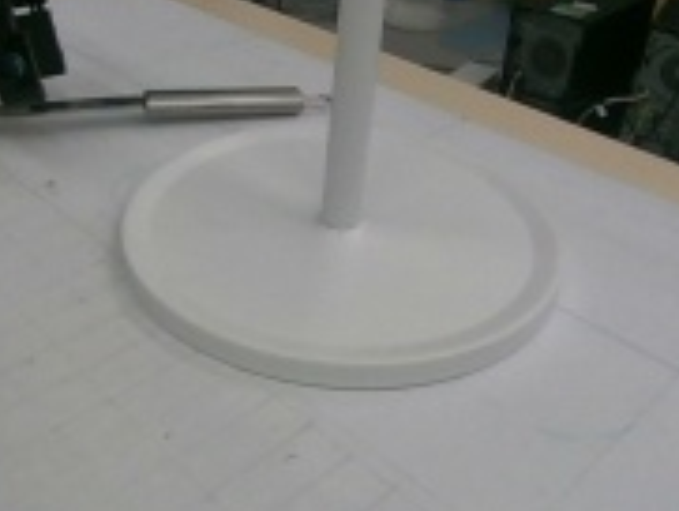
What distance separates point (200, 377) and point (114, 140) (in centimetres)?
21.2

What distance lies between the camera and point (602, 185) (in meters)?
0.467

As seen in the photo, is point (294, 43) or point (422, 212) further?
point (294, 43)

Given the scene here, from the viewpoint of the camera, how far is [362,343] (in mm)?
321

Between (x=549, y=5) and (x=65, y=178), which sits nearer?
(x=65, y=178)

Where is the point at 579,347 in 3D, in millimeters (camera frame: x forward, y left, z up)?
(348, -98, -38)

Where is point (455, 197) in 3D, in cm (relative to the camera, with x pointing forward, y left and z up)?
(42.1, -5.8, 3.0)

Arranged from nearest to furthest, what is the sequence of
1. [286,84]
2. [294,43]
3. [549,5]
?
[286,84] < [294,43] < [549,5]

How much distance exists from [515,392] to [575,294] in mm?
77

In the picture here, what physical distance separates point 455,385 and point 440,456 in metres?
0.038

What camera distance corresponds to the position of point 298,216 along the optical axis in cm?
39.7

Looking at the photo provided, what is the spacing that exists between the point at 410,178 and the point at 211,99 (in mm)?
141

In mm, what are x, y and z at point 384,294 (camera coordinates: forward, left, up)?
(348, -18, -16)

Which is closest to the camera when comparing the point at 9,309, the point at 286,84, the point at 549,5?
the point at 9,309

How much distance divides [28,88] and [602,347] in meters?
0.327

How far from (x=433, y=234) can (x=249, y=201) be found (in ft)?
0.301

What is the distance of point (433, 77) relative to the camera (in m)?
0.605

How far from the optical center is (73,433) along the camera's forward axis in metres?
0.283

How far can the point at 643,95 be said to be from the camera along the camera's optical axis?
176.4 cm

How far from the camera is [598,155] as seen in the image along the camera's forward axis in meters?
0.525

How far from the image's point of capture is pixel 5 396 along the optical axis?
295 millimetres

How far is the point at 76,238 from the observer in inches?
15.13

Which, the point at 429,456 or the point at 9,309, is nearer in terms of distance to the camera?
the point at 429,456
